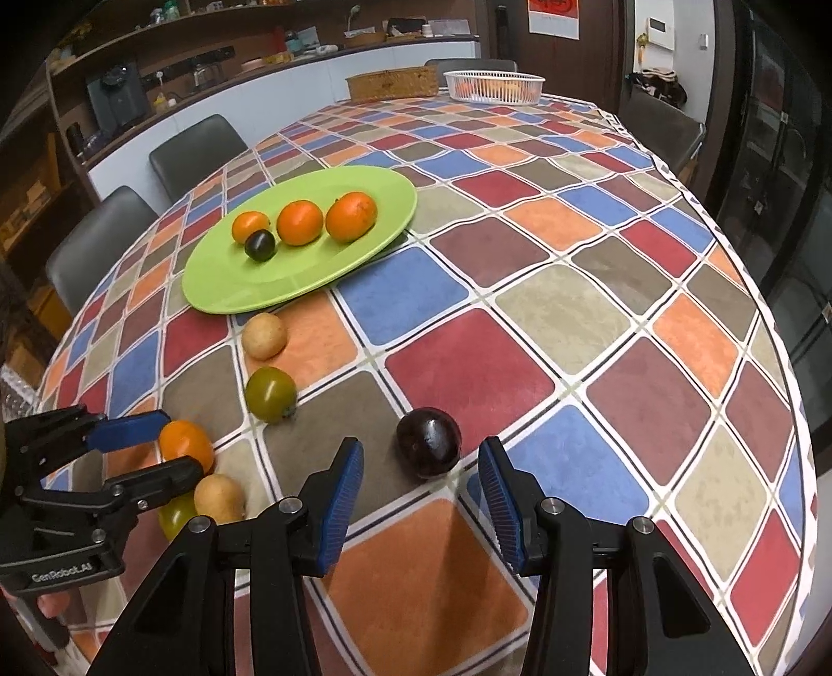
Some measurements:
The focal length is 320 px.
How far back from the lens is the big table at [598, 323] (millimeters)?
Approx. 170mm
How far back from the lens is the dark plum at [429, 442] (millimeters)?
Approx. 120mm
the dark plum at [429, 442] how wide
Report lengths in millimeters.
Approx. 26mm
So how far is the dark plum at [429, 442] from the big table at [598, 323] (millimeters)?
Approx. 126mm
